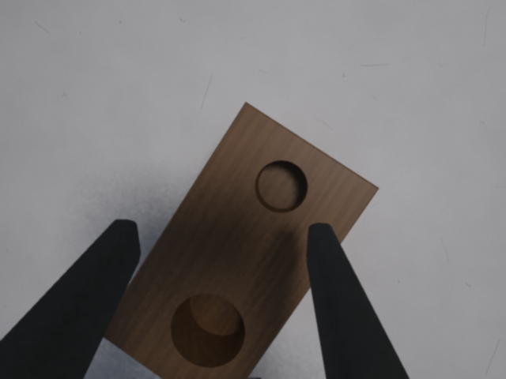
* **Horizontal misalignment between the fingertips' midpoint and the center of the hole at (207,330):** 3.5 centimeters
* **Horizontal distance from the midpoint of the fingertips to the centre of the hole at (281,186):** 1.9 centimeters
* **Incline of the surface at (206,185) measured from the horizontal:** 0°
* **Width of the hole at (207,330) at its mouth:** 2.5 centimeters
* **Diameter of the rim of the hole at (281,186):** 1.6 centimeters
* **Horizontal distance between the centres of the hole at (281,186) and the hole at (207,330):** 5.2 centimeters
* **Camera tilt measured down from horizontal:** 84°
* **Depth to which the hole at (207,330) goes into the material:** 2.5 centimeters
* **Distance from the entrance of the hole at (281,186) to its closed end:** 1.4 centimeters
